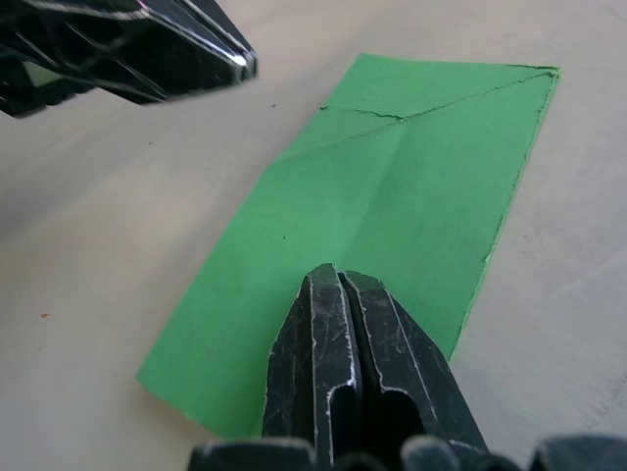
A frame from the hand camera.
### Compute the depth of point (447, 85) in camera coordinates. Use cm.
approximately 13.4cm

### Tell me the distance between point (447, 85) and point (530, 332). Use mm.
approximately 87mm

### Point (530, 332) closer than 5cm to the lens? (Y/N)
N

